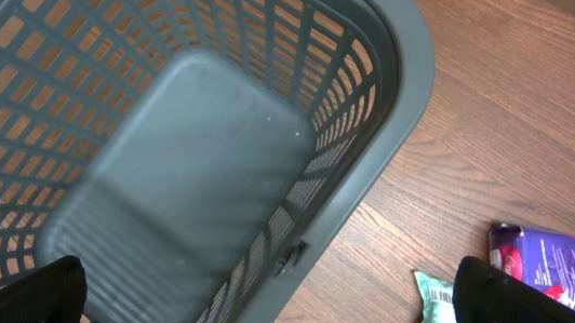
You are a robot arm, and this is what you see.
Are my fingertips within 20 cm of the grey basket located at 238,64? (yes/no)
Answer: no
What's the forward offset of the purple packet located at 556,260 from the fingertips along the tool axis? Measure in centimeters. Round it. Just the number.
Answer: 22
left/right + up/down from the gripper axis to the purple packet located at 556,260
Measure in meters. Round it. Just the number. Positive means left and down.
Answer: -0.32, 0.20
